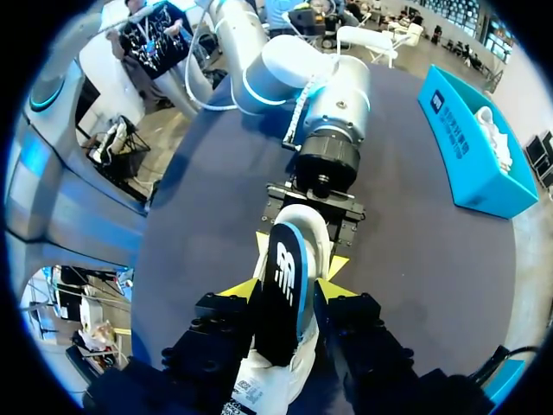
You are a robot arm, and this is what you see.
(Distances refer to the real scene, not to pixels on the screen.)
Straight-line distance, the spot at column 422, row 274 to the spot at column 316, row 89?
13.4 inches
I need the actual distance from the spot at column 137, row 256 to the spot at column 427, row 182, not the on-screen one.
24.4 inches
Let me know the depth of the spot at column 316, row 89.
9.1 inches
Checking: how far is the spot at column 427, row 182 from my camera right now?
11.0 inches
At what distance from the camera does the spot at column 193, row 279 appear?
10.3 inches
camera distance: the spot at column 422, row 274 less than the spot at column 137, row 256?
Yes
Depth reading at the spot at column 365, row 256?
9.8 inches
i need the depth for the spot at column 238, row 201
11.9 inches
